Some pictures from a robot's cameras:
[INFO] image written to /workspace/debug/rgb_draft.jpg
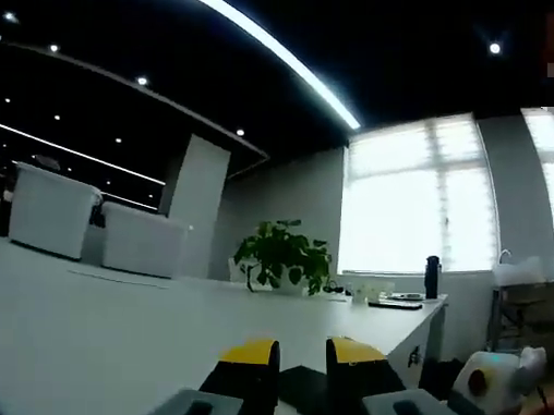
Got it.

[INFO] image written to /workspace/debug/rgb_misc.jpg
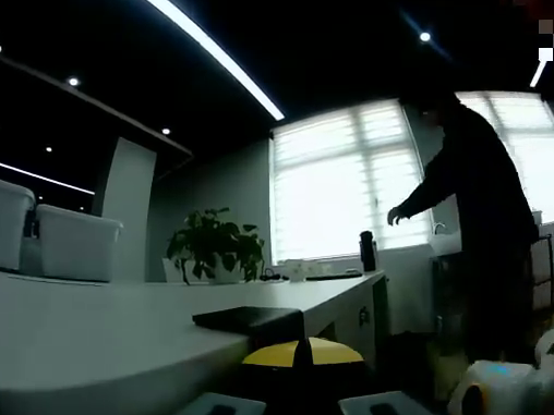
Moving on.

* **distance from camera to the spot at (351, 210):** 2.39m
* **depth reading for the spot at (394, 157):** 2.29m
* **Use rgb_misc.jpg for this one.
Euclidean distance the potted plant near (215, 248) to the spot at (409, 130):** 2.49m
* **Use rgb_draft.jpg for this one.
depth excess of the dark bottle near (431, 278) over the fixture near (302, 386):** 0.79m
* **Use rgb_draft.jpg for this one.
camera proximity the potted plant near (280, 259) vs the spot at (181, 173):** The potted plant near (280, 259)
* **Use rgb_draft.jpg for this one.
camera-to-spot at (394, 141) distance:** 2.51m
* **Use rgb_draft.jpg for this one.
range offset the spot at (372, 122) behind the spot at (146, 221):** 2.01m
